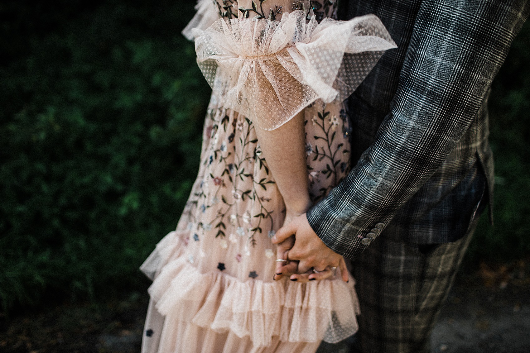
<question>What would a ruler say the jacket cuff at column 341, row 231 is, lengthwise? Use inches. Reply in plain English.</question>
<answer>The object referred to as the jacket cuff at column 341, row 231 is roughly 5.2 in long.</answer>
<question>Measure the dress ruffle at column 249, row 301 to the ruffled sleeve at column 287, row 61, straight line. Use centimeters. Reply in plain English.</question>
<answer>The distance separating the dress ruffle at column 249, row 301 and the ruffled sleeve at column 287, row 61 is roughly 48.9 cm.</answer>
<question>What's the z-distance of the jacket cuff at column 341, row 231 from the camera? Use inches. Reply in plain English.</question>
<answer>The jacket cuff at column 341, row 231 is at a depth of 38.8 in.</answer>
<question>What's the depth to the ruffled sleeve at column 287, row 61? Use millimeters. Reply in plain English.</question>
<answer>The distance from the camera to the ruffled sleeve at column 287, row 61 is 941 mm.</answer>
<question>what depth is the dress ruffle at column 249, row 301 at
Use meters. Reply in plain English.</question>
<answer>From where the picture was taken, the dress ruffle at column 249, row 301 is about 1.070 m away.</answer>
